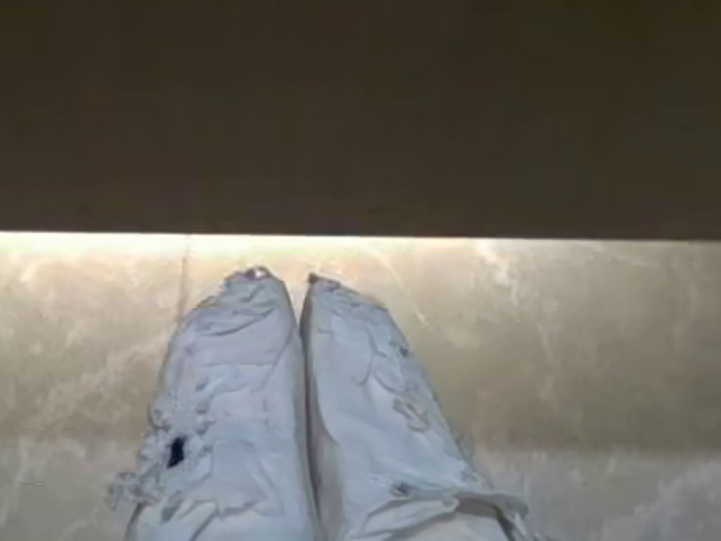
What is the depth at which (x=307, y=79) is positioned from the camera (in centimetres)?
60.1

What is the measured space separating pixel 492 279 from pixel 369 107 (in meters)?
0.381

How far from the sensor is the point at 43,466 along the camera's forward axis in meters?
0.857

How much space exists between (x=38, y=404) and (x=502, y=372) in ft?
1.247

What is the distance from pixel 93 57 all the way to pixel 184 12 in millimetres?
60

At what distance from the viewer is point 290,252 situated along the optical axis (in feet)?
3.196

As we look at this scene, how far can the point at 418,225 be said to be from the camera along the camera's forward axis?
733 millimetres

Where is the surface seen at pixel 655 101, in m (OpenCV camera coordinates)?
(0.152, -0.087, 0.628)

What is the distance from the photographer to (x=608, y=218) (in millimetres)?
727

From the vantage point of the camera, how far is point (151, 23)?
0.561m

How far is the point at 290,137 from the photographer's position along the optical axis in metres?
0.643

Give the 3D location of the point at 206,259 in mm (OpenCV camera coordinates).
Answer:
(-136, -9, 962)

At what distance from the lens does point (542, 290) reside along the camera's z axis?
0.971 m

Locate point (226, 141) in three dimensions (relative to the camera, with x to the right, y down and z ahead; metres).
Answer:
(-0.079, -0.073, 0.644)

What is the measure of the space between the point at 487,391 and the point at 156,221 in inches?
13.01

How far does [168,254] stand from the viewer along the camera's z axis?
967 millimetres

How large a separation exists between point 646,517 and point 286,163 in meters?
0.413

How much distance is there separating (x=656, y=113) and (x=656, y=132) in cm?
1.8
